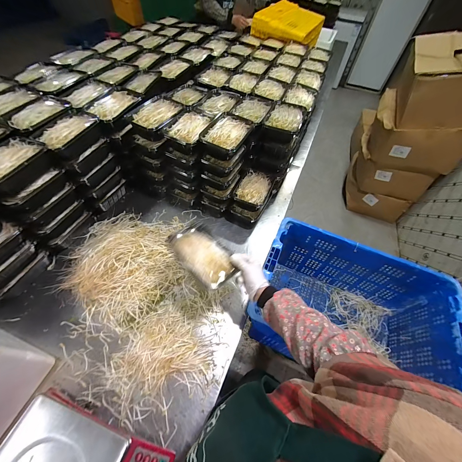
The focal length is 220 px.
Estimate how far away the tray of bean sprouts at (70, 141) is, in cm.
69.5
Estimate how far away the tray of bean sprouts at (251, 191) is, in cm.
86.2
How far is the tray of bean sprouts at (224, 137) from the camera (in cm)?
72.4
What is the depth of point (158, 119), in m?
0.73
